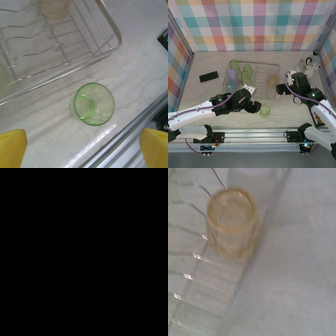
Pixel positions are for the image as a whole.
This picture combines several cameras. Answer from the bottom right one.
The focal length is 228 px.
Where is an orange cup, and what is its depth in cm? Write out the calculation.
Position in the image: (231, 222)
Edge pixels: (206, 223), (259, 223)
Apparent size = 259 - 206 = 53 px
Actual size ~ 5.9 cm
Distance = focal length * actual size / apparent size = 228 * 5.9 / 53 = 25.4 cm
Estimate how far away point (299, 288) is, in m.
0.316
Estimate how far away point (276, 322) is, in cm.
30.4
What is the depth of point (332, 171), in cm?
37.8
